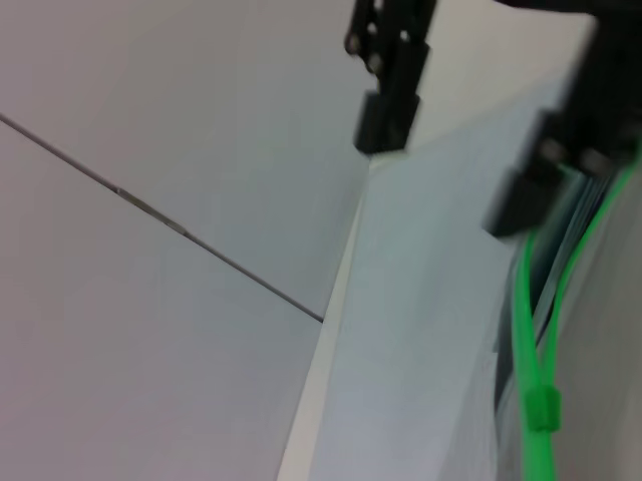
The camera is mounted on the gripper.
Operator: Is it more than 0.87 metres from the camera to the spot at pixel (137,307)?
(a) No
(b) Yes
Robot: a
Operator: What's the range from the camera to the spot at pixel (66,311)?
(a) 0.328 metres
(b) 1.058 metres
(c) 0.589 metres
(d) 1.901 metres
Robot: a
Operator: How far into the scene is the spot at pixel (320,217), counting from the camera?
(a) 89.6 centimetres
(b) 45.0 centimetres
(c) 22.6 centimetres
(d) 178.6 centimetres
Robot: b
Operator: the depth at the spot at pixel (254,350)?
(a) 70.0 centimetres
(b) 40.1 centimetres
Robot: b
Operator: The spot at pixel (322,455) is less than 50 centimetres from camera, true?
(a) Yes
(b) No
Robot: a
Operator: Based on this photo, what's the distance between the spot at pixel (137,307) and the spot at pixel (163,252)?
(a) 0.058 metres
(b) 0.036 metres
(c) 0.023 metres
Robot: b
